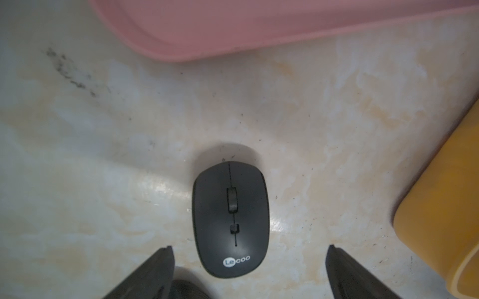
1. How far ahead, along the approach direction, is the black mouse at [230, 193] from the gripper fingers? Reply in plain English.
In the gripper's forward direction, the gap from the tips to the black mouse at [230, 193] measures 3.1 cm.
2. In the picture from the camera on the wrist, what's the up/down difference between the black mouse at [230, 193] and the gripper's direction line? Reply in plain English.
Relative to where the jaws point in the wrist view, the black mouse at [230, 193] is 1.4 cm up.
3. For alignment with the black mouse at [230, 193], what lateral step should the arm take? Reply in plain English.
For the fingers to line up with the black mouse at [230, 193], the hand should shift 1.0 cm to the left.
